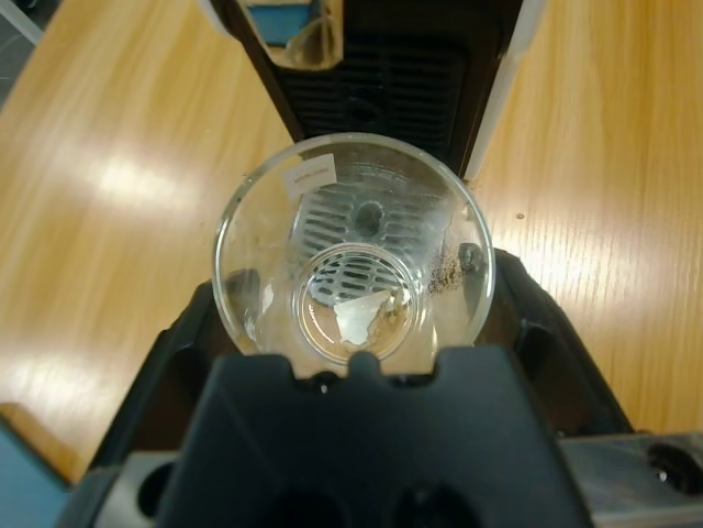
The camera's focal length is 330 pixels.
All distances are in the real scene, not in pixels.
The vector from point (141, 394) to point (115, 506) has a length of 2.7 cm.
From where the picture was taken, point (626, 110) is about 20.1 cm away.
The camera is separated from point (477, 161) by 17.5 cm.
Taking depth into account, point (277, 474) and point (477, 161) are 17.7 cm apart.
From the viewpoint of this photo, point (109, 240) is 23.1 cm away.
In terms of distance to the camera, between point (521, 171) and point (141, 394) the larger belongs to point (521, 171).
